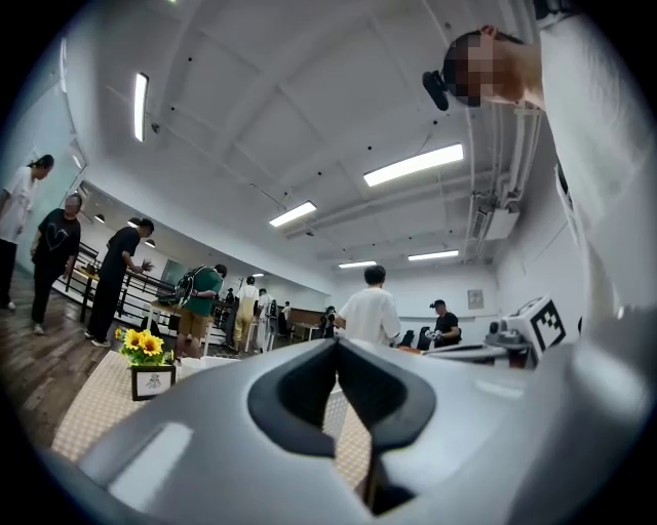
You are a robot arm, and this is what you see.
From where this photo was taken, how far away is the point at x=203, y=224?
Roughly 279.8 centimetres from the viewpoint.

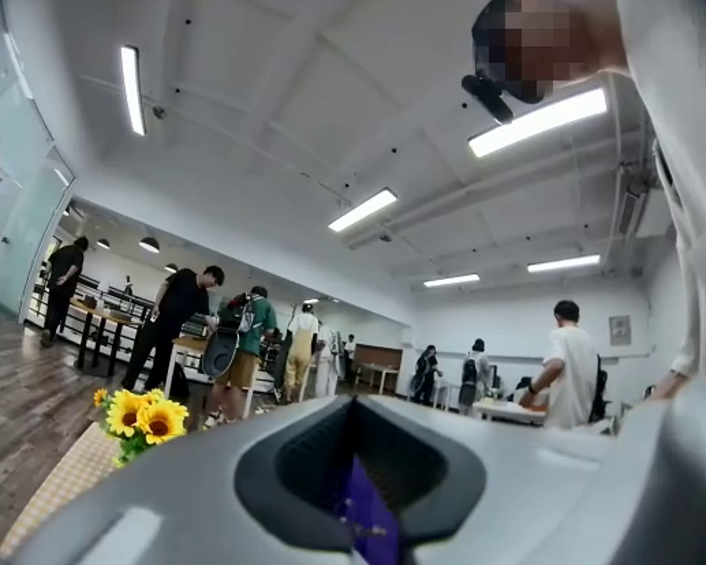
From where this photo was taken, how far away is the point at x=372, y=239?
Roughly 397.9 centimetres from the viewpoint.

